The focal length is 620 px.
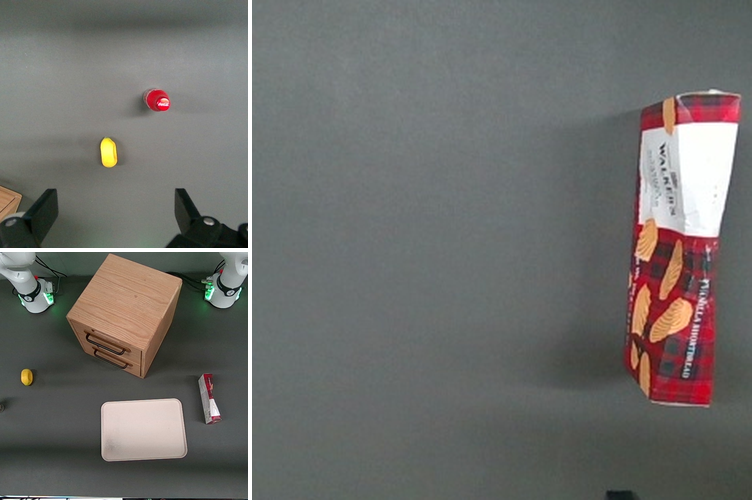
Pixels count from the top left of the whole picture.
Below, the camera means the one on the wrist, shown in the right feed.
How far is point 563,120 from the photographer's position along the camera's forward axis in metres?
0.51

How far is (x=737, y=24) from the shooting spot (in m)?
0.50

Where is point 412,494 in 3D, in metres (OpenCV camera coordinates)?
(-0.083, 0.226, 0.551)

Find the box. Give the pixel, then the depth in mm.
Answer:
(679,269), 436 mm

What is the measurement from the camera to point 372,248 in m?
0.53

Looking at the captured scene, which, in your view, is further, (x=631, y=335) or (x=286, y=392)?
(x=286, y=392)

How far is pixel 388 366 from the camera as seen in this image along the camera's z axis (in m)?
0.54

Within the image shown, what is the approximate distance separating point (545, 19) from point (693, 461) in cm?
39.2

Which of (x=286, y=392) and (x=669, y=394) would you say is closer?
(x=669, y=394)

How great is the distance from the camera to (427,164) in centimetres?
51.8

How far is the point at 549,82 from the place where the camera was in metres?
0.51

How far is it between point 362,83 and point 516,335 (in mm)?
246

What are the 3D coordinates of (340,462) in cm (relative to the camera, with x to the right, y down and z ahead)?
(-15.0, 19.7, 55.0)

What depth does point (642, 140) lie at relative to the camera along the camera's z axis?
0.49 m

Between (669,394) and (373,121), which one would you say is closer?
(669,394)

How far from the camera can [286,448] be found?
0.55m

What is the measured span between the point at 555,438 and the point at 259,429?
0.895 ft

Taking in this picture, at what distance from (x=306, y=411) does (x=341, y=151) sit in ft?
0.77
